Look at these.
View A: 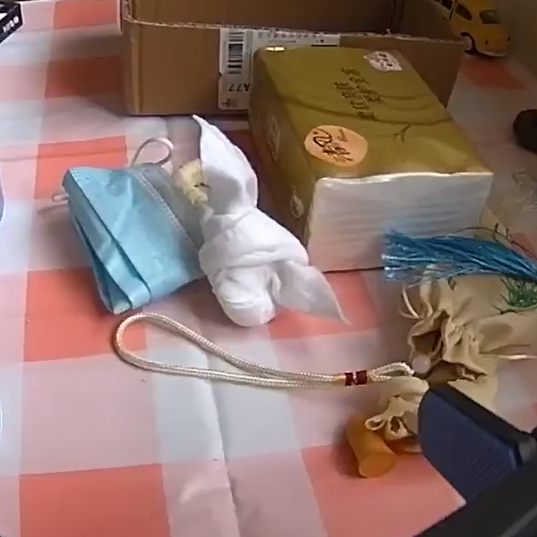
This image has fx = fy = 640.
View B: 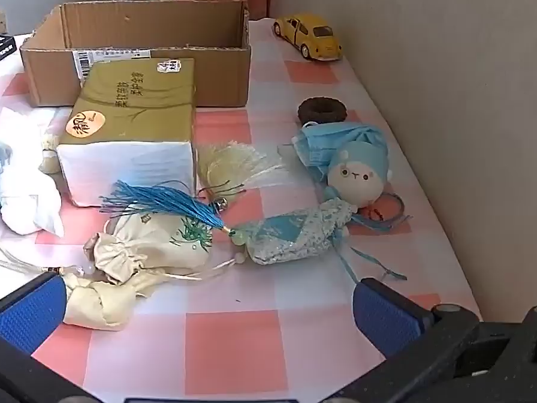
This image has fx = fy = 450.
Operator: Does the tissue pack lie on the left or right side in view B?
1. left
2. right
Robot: 1
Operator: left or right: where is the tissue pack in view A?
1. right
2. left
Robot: 1
